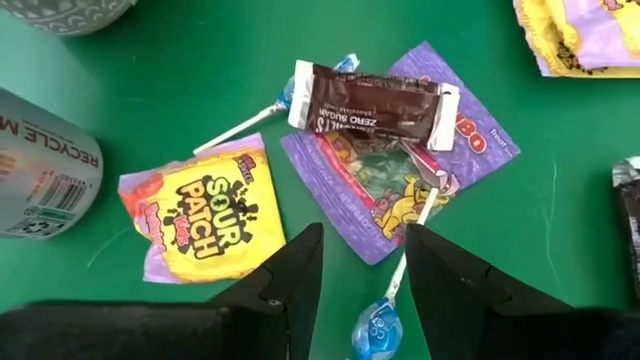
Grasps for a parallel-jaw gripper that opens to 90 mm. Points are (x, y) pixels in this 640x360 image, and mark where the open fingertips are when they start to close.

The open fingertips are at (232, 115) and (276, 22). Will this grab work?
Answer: No

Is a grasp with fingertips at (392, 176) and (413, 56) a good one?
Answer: Yes

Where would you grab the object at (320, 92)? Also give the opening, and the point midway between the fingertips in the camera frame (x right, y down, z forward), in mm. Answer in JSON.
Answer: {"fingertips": [[369, 163], [404, 63]], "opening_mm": 55, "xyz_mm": [31, -34, 156]}

